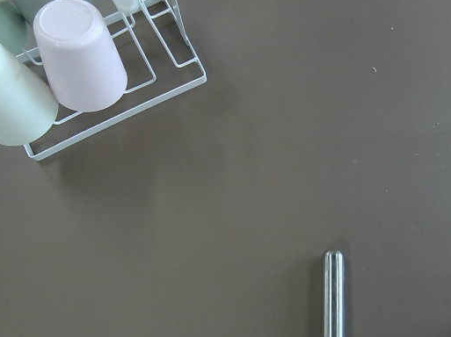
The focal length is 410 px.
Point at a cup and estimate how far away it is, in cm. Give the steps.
Pixel: (84, 69)
Endpoints: (45, 68), (112, 41)
Apparent size = sqrt((112 - 45)^2 + (68 - 41)^2) = 72 px
True size: about 6.5 cm
Distance from the camera = focal length * true size / apparent size = 410 * 6.5 / 72 = 37.0 cm
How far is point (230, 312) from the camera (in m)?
0.45
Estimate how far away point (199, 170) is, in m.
0.48
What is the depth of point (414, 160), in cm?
48.4
